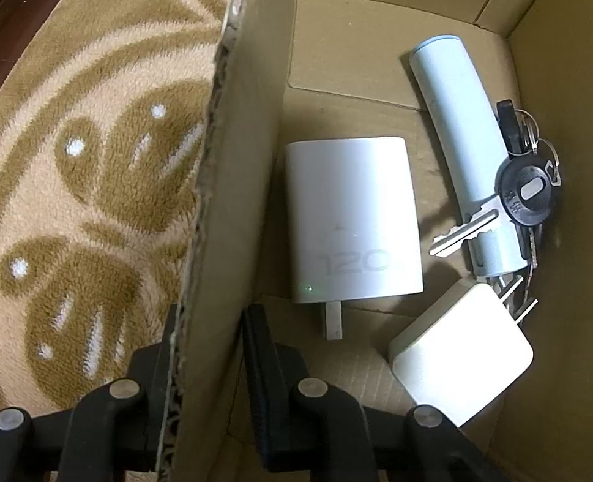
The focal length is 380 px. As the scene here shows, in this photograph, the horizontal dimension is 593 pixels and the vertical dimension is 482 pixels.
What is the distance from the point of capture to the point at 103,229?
0.572ft

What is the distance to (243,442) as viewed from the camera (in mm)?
151

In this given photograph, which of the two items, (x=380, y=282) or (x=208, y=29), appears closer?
(x=380, y=282)

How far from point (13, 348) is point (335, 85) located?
0.23 m

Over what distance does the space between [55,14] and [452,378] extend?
33.4cm

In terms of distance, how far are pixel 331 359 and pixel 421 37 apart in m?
0.17

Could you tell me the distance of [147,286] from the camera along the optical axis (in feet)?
0.56

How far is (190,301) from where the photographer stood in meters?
0.06

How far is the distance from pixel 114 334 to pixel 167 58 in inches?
6.16

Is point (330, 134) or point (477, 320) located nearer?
point (477, 320)

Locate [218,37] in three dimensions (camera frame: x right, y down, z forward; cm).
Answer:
(-4.1, -11.8, 19.3)

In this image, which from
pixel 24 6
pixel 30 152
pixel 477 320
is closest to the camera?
pixel 477 320

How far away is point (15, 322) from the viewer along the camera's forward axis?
16.3cm

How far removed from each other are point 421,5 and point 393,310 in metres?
0.17

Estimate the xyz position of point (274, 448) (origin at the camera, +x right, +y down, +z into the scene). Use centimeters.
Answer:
(-0.2, 4.1, 6.6)

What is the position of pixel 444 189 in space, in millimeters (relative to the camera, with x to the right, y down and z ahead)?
(72, -23, 171)

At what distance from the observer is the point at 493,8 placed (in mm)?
167

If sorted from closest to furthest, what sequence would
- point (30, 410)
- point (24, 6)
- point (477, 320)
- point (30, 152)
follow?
point (477, 320)
point (30, 410)
point (30, 152)
point (24, 6)

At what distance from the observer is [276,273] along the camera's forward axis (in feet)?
0.54

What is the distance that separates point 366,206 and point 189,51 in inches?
5.47

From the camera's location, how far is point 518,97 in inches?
7.12

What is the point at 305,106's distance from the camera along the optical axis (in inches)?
6.87

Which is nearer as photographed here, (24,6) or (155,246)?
(155,246)
